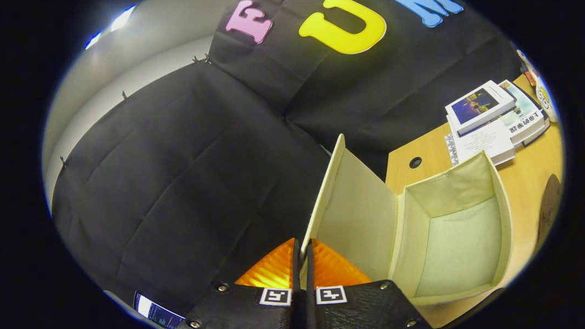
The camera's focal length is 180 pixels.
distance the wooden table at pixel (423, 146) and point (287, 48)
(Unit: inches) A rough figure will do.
~31 inches
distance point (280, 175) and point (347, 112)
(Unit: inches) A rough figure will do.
~19 inches
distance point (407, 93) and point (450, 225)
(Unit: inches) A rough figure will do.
~24 inches
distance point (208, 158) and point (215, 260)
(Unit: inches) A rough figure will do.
~20 inches
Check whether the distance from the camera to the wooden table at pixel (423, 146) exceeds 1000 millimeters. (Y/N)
N.
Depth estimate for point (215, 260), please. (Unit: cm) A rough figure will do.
The depth is 56 centimeters.
